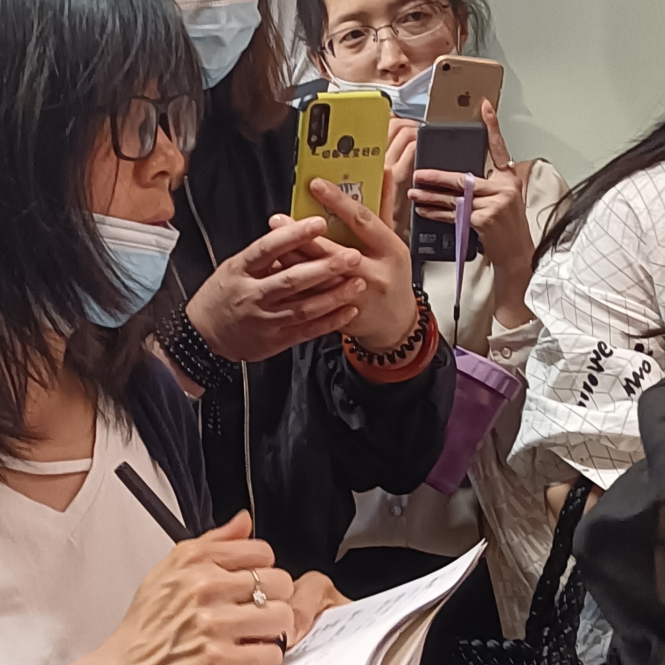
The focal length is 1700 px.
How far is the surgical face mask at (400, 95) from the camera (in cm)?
166.0
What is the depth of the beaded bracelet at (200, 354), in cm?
145.0
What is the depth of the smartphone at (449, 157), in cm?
158.5
